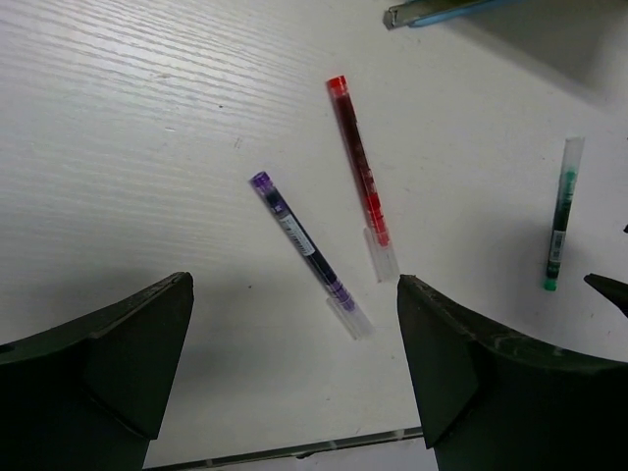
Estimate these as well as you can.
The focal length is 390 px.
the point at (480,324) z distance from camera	93 mm
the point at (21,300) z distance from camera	185 mm
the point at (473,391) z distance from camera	80 mm
